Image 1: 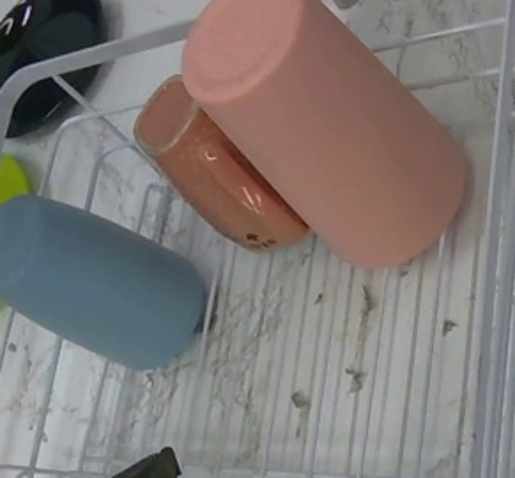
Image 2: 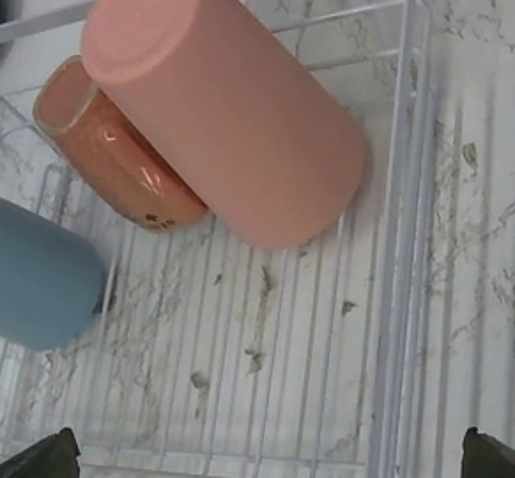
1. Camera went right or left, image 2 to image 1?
left
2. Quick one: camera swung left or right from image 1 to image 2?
right
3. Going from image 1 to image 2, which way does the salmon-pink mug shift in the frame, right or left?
left
